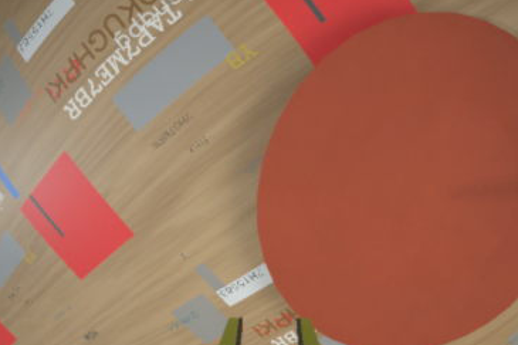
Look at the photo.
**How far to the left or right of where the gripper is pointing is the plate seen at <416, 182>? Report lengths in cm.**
right: 9.7 cm

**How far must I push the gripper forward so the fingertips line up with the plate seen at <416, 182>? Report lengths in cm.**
roughly 9.4 cm

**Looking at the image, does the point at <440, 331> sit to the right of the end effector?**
yes

